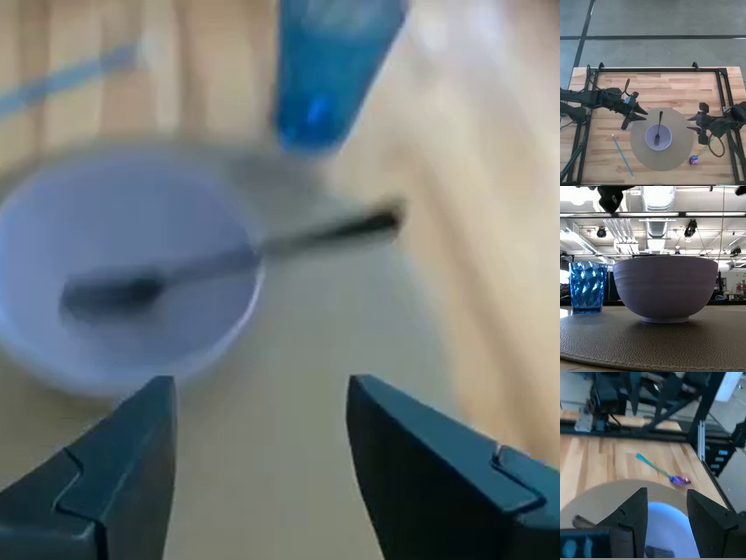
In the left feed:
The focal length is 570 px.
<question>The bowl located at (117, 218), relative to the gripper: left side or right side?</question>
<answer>left</answer>
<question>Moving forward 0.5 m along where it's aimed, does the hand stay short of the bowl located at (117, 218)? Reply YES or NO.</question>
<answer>NO</answer>
